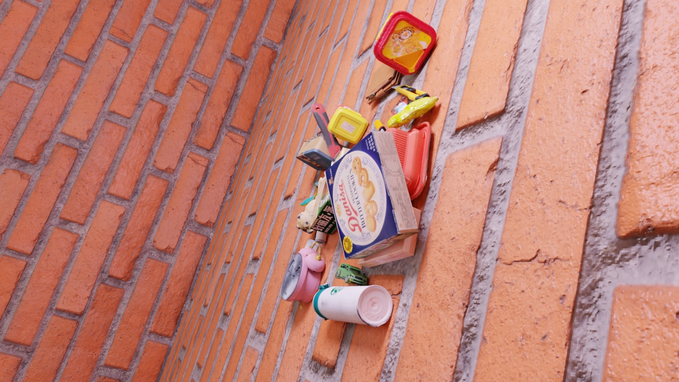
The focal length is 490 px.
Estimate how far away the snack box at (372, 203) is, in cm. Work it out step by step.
Edges: (357, 143), (386, 247)
True size ~ 19.2 cm
Size in the image = sqrt((386 - 357)**2 + (247 - 143)**2) = 108 px
Depth = focal length * true size / size in the image = 490 * 19.2 / 108 = 87.1 cm
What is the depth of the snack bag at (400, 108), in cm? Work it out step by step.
Edges: (401, 97), (408, 130)
True size ~ 7.2 cm
Size in the image = sqrt((408 - 401)**2 + (130 - 97)**2) = 34 px
Depth = focal length * true size / size in the image = 490 * 7.2 / 34 = 103.8 cm
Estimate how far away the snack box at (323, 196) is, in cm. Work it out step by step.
Edges: (342, 147), (327, 233)
True size ~ 19.9 cm
Size in the image = sqrt((342 - 327)**2 + (233 - 147)**2) = 87 px
Depth = focal length * true size / size in the image = 490 * 19.9 / 87 = 112.1 cm
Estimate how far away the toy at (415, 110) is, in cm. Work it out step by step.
Edges: (387, 126), (437, 96)
True size ~ 11.3 cm
Size in the image = sqrt((437 - 387)**2 + (126 - 96)**2) = 58 px
Depth = focal length * true size / size in the image = 490 * 11.3 / 58 = 95.5 cm
